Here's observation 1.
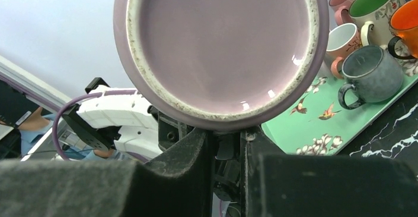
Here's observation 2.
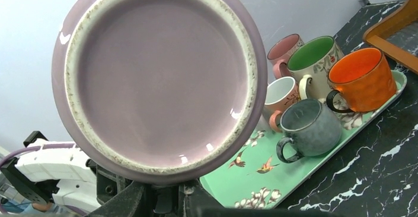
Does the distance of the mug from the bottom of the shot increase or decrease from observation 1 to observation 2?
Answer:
Decrease
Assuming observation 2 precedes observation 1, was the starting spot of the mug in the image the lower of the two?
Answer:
Yes
